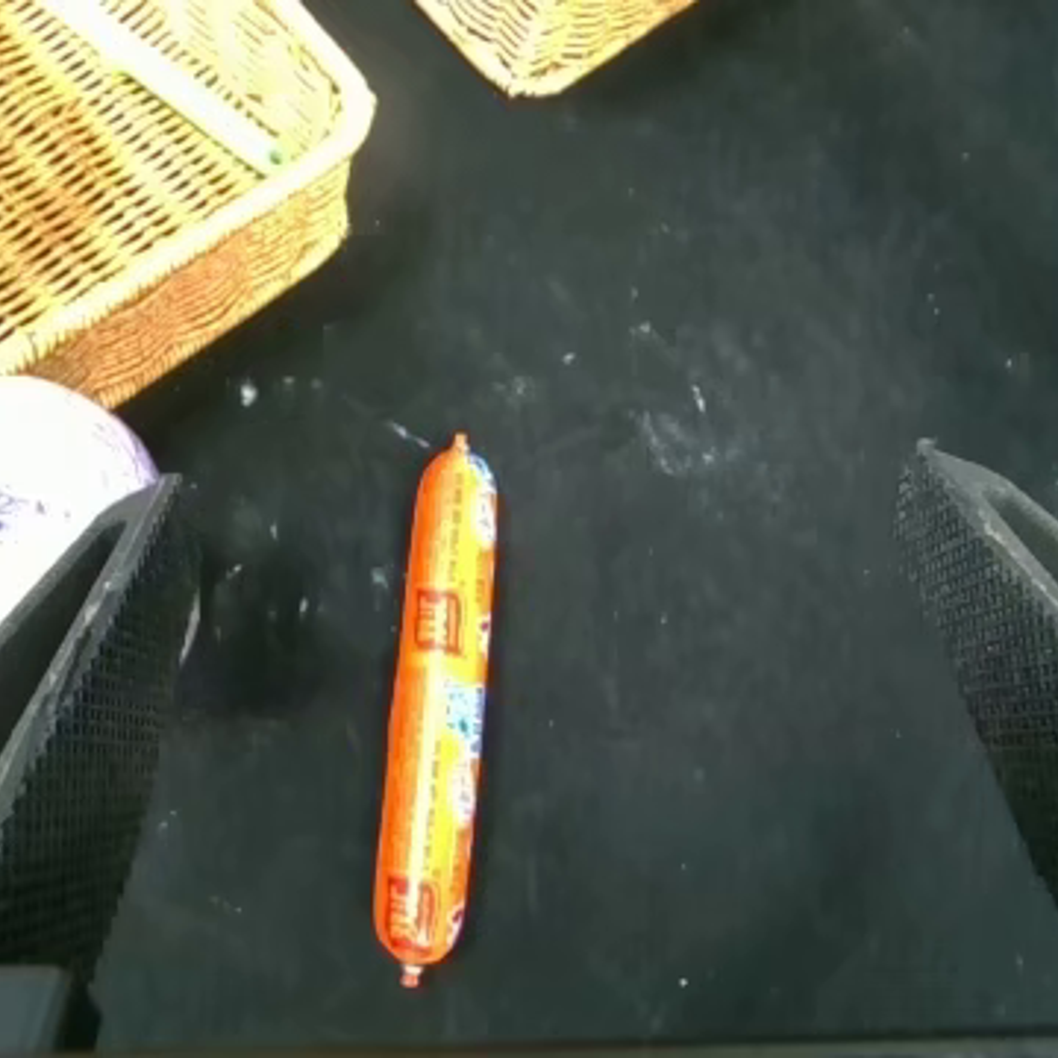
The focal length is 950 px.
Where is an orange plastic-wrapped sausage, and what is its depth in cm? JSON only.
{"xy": [433, 777], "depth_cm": 29.3}
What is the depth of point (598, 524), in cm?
35.9
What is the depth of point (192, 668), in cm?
31.2
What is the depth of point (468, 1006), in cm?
30.0
